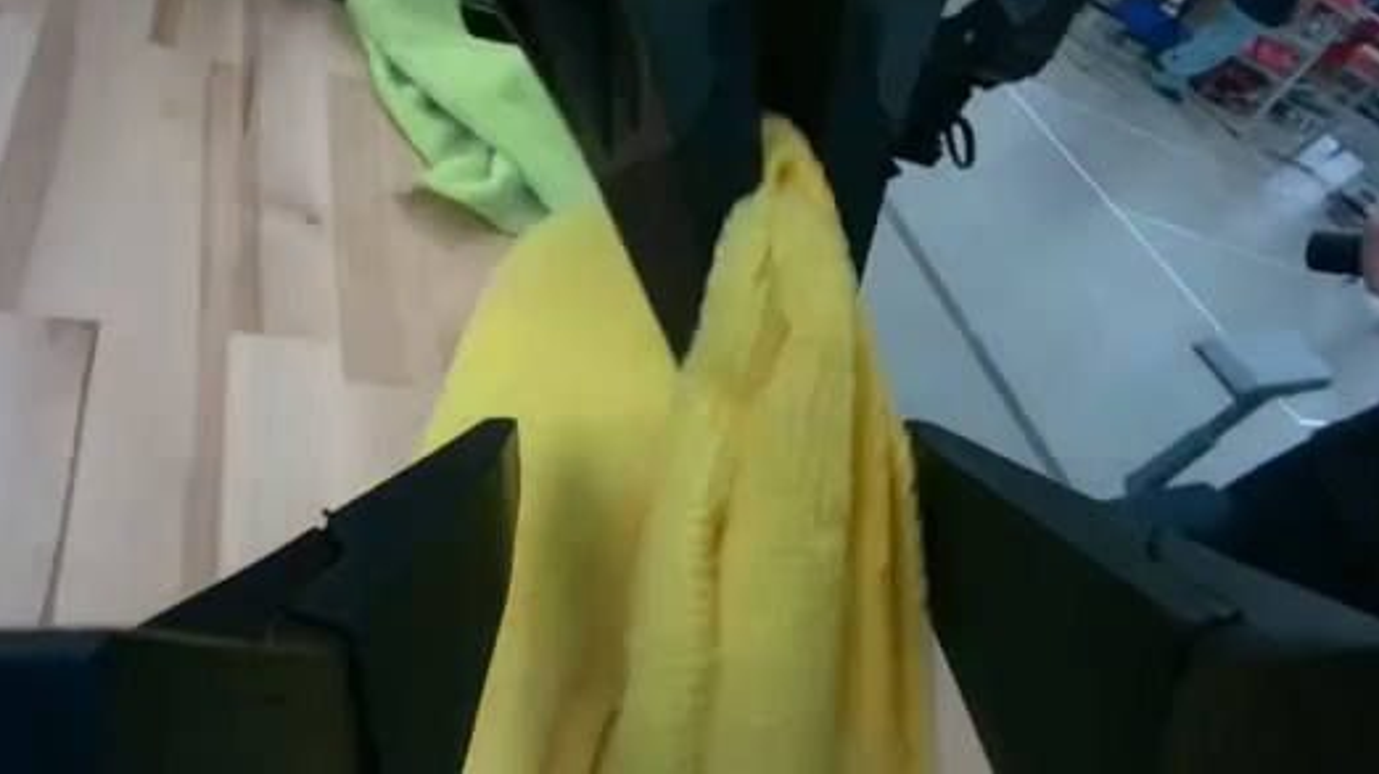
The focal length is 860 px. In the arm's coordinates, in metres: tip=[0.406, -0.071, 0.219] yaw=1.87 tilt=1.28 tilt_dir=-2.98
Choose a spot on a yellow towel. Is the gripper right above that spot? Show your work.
Yellow towel: pixel (714, 643)
Spot straight below the gripper: (709, 455)
Error right in the picture ≈ -0.003 m
Error up in the picture ≈ -0.028 m
Picture right, in the arm's axes = (cos(yaw), sin(yaw)) = (cos(1.87), sin(1.87)) = (-0.295, 0.956)
Picture up, in the arm's axes = (-sin(yaw), cos(yaw)) = (-0.956, -0.295)
Move = error right * picture right + error up * picture up = -0.003 * (-0.295, 0.956) + (-0.028) * (-0.956, -0.295) = (0.028, 0.005) m
Target = tip + move = (0.406, -0.071) + (0.028, 0.005) = (0.434, -0.066) m
Distance to move = sqrt(0.028^2 + 0.005^2) = 0.028 m
Lined up (within 0.02 m)? 0.028 >= 0.02, so no
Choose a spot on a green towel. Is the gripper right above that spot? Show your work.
Green towel: pixel (468, 101)
Spot straight below the gripper: (709, 455)
Error right in the picture ≈ -0.039 m
Error up in the picture ≈ 0.373 m
Picture right, in the arm's axes = (cos(yaw), sin(yaw)) = (cos(1.87), sin(1.87)) = (-0.295, 0.956)
Picture up, in the arm's axes = (-sin(yaw), cos(yaw)) = (-0.956, -0.295)
Move = error right * picture right + error up * picture up = -0.039 * (-0.295, 0.956) + 0.373 * (-0.956, -0.295) = (-0.345, -0.147) m
Target = tip + move = (0.406, -0.071) + (-0.345, -0.147) = (0.061, -0.218) m
Distance to move = sqrt((-0.345)^2 + (-0.147)^2) = 0.375 m
Lined up (within 0.02 m)? 0.375 >= 0.02, so no
